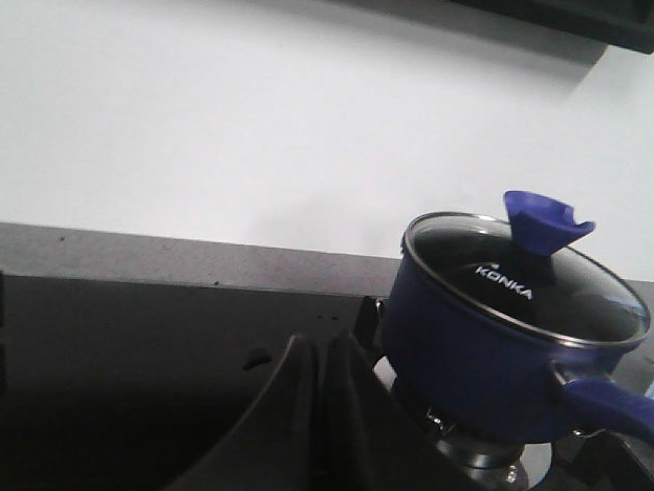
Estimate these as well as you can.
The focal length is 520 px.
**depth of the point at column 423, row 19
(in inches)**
roughly 20.5 in

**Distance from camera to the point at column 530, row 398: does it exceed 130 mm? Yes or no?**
yes

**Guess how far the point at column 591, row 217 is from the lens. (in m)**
roughly 0.702 m

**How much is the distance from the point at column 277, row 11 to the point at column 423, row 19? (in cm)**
roughly 15.0 cm

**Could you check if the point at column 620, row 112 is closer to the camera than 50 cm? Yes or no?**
no

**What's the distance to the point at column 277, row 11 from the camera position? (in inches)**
roughly 19.2 in

